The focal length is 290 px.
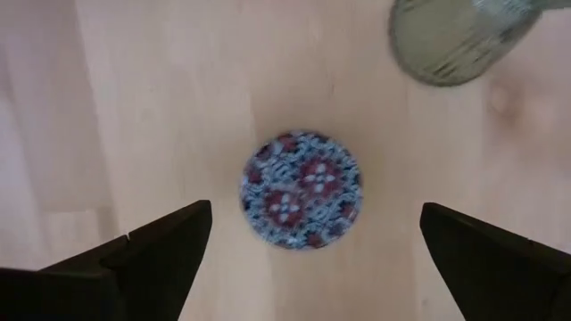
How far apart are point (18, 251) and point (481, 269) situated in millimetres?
254

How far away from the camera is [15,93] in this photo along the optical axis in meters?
0.172

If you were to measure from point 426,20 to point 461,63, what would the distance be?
0.033m

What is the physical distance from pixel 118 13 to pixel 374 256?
0.217 m

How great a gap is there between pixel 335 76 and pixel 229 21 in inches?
2.74

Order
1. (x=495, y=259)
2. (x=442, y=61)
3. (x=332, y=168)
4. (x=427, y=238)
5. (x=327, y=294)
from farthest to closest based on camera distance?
1. (x=327, y=294)
2. (x=442, y=61)
3. (x=332, y=168)
4. (x=427, y=238)
5. (x=495, y=259)

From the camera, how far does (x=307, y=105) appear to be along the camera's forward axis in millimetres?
176

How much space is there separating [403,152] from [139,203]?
17.0 cm

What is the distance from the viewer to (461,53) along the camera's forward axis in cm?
15.9

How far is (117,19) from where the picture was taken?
16.7 cm

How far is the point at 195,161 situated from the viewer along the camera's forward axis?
18.0 centimetres

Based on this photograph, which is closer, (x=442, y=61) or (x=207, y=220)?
(x=207, y=220)

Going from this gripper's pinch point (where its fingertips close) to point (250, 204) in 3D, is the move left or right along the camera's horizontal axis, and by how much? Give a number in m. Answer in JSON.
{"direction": "left", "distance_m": 0.029}

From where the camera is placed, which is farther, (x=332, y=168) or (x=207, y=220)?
(x=332, y=168)

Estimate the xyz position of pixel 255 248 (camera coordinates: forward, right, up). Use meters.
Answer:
(0.189, -0.021, -0.055)

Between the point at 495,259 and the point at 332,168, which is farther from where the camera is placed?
the point at 332,168

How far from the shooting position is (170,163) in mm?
179

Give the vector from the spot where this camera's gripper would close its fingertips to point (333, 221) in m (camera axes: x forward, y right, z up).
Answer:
(0.036, 0.013, -0.010)

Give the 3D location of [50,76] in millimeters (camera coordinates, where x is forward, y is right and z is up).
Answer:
(171, -142, 52)

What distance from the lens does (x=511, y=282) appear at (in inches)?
2.68

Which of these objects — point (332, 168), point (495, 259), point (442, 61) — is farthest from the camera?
point (442, 61)

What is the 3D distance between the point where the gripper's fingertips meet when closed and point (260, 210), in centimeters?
4.2

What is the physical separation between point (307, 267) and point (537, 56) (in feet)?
0.636

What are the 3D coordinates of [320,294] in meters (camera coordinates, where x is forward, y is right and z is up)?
(0.195, 0.022, -0.089)

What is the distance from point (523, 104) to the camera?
17.8 centimetres

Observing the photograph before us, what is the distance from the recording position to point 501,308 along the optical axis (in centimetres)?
7.1

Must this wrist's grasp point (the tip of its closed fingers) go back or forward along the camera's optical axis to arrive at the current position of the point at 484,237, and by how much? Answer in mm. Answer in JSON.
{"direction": "back", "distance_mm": 33}
